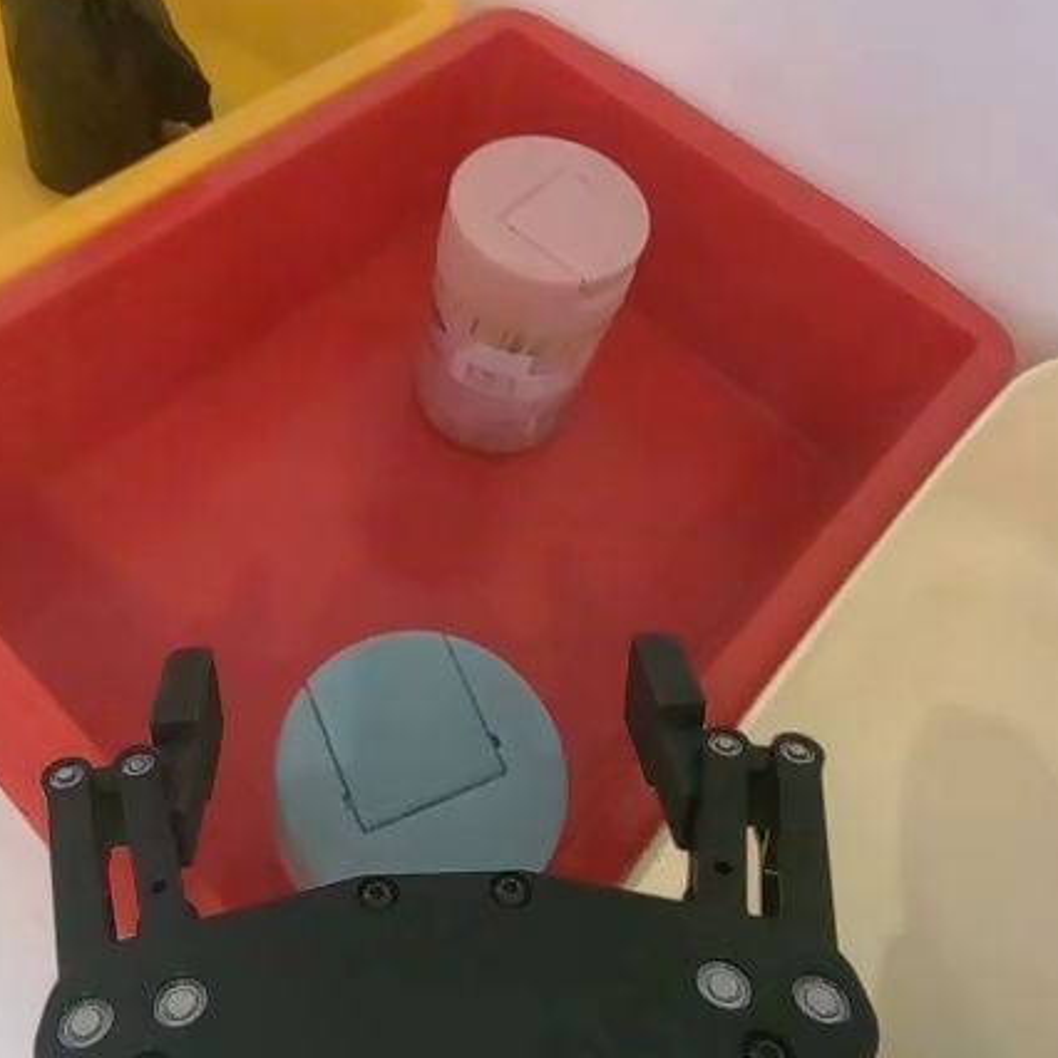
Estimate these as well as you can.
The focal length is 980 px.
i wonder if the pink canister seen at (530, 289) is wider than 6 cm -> no
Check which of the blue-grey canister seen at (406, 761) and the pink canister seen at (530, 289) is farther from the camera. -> Given the blue-grey canister seen at (406, 761) and the pink canister seen at (530, 289), the farther one from the lens is the pink canister.
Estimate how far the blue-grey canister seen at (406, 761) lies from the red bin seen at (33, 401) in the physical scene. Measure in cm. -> The distance from the red bin to the blue-grey canister seen at (406, 761) is 13.6 cm.
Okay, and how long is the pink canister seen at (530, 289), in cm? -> The span of the pink canister seen at (530, 289) along its longest direction is 8.7 cm.
